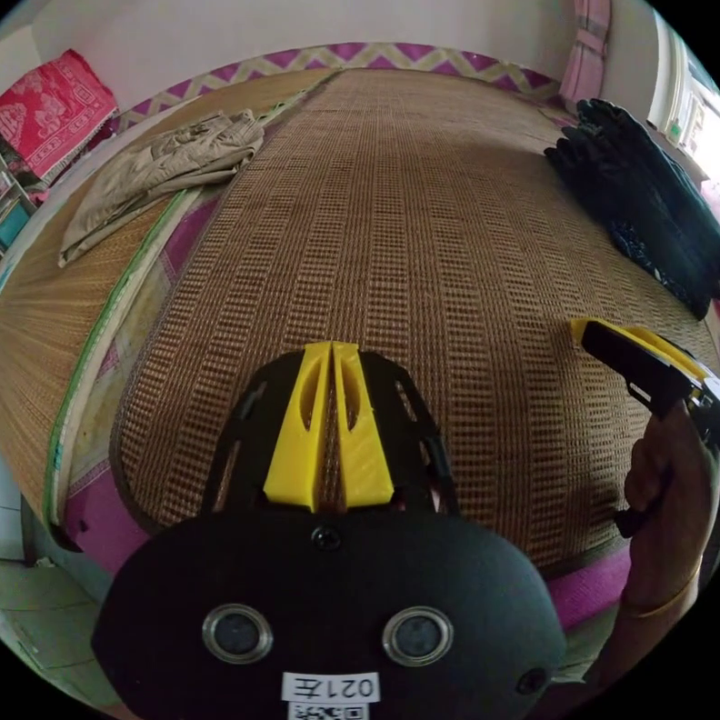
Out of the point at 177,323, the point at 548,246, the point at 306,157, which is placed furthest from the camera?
the point at 306,157

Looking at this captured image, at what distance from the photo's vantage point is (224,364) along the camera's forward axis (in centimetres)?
20.0

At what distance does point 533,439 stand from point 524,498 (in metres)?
0.047

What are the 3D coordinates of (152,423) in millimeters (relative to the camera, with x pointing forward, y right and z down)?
(175, -179, 59)

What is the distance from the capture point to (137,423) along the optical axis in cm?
17.3

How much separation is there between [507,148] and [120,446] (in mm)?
788

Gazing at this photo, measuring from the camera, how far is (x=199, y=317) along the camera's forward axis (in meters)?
0.218

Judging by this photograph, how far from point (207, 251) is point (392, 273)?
0.215 metres

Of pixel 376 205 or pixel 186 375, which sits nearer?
pixel 186 375

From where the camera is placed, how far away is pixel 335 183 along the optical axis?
0.300 metres

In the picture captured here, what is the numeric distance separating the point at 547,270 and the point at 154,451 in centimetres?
44.2

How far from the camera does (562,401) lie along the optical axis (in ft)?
0.622

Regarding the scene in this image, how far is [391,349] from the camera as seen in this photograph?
0.680 ft

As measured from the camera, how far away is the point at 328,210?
0.909ft

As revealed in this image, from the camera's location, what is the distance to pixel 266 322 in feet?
0.711

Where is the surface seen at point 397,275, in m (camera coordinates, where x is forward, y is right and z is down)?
(0.236, 0.037, -0.080)

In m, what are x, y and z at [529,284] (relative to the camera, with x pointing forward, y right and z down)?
(0.238, 0.186, -0.078)

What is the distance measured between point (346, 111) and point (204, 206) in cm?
46.9

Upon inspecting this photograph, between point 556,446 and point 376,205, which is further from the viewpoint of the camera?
point 376,205

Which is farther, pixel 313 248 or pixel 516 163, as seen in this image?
pixel 516 163

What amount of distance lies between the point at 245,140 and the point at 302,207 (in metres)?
0.221

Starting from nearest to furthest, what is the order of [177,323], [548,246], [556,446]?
[556,446] < [177,323] < [548,246]

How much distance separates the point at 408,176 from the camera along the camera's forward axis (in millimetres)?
308
